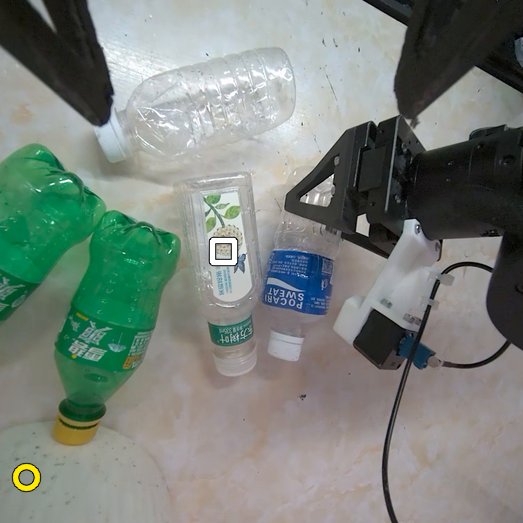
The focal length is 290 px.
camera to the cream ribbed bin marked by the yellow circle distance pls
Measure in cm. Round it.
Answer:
approximately 18 cm
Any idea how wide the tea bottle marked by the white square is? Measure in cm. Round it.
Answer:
approximately 5 cm
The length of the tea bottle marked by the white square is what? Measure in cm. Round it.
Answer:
approximately 16 cm
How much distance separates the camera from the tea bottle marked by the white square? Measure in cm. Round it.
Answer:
approximately 22 cm
